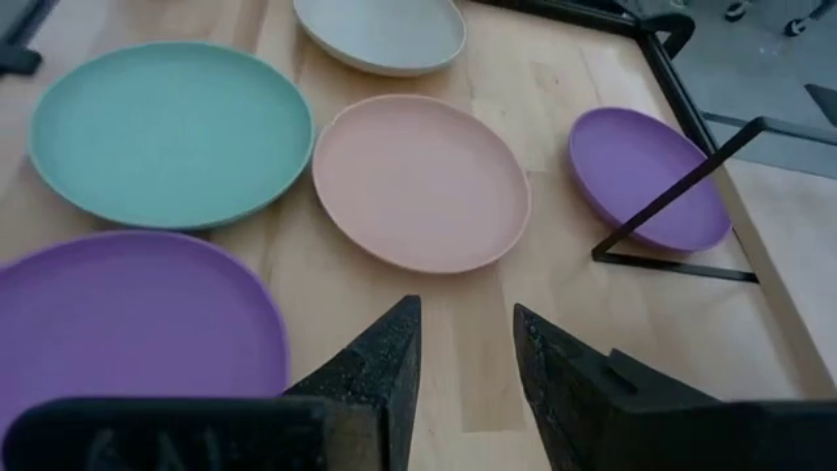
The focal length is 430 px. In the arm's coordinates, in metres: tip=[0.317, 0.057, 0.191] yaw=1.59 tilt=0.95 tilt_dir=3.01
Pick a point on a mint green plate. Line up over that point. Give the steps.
Mint green plate: at (173, 131)
Where the gripper would land: (374, 434)
Offset right in the picture ≈ -0.184 m
Offset up in the picture ≈ 0.225 m
Picture right, in the arm's axes = (cos(yaw), sin(yaw)) = (cos(1.59), sin(1.59)) = (-0.019, 1.000)
Picture up, in the arm's axes = (-sin(yaw), cos(yaw)) = (-1.000, -0.019)
Move = offset right × picture right + offset up × picture up = -0.184 × (-0.019, 1.000) + 0.225 × (-1.000, -0.019) = (-0.222, -0.188) m
Target = tip + move = (0.317, 0.057) + (-0.222, -0.188) = (0.095, -0.131) m
Length of the move = √((-0.222)² + (-0.188)²) = 0.291 m
Lined up already (within 0.02 m)? 0.291 ≥ 0.02, so no
